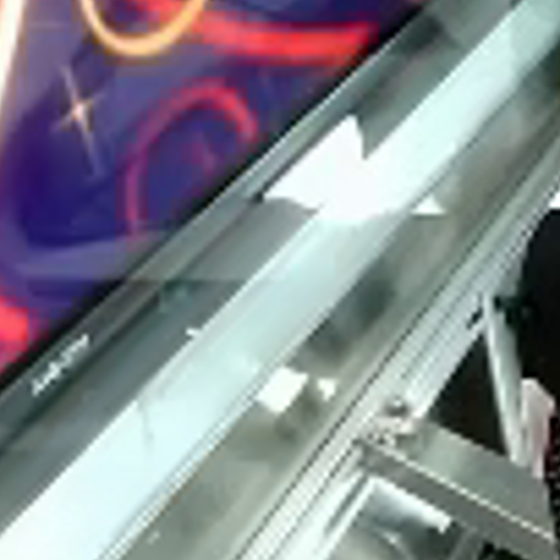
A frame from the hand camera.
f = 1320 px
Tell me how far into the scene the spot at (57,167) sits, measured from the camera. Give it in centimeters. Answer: 40.4 cm
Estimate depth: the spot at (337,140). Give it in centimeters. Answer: 54.5 cm
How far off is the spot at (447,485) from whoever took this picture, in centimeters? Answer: 50.1 cm
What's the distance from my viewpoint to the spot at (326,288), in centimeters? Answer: 53.6 cm
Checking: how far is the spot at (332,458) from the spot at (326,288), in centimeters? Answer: 7.0 cm
